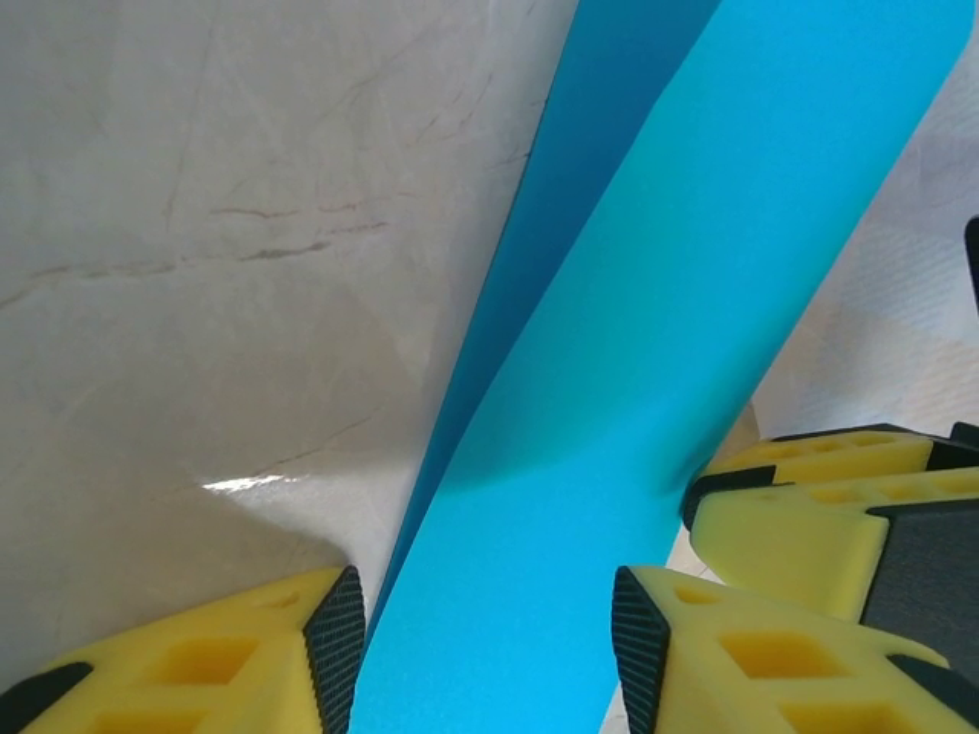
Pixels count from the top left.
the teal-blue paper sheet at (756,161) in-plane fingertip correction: 0.052 metres to the right; 0.058 metres up.
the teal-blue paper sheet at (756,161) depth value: 0.115 metres.
